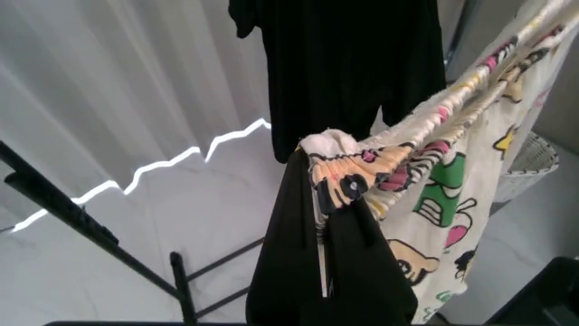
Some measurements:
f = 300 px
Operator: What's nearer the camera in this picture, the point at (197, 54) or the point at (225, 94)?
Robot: point at (197, 54)
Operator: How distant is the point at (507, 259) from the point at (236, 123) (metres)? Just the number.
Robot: 1.29
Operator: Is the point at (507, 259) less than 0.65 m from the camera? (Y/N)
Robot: N
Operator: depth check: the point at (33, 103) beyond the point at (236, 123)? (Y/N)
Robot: N
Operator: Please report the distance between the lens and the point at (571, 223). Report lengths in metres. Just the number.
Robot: 1.08
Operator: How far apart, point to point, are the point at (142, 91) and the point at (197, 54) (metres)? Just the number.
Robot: 0.28
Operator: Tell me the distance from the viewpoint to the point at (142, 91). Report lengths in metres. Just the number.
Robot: 1.23
